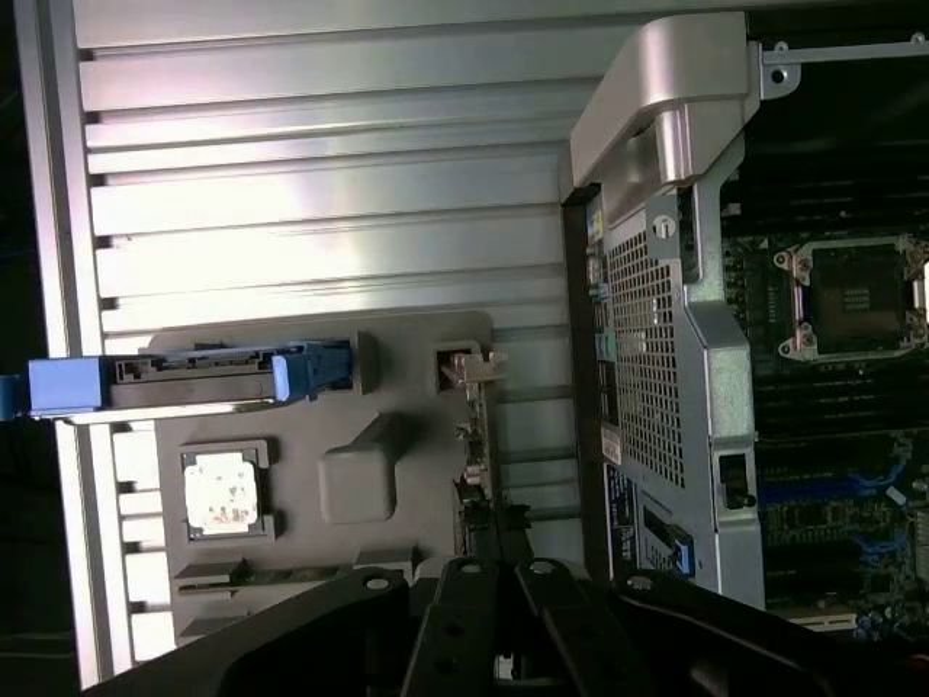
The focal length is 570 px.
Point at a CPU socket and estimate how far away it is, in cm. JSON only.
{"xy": [857, 289], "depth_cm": 35.4}
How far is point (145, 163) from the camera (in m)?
0.365
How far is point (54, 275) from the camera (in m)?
0.367
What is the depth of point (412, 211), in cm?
36.8
